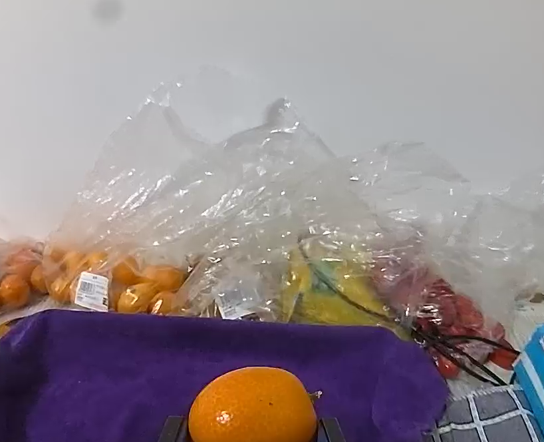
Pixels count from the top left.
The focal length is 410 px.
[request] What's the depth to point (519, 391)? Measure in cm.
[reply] 29
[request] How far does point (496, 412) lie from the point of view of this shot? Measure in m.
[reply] 0.27
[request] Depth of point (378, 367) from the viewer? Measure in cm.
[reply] 31
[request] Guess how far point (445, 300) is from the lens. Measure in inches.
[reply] 15
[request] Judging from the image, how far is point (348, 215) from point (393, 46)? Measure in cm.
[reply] 20
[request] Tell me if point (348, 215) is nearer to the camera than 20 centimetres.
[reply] No.
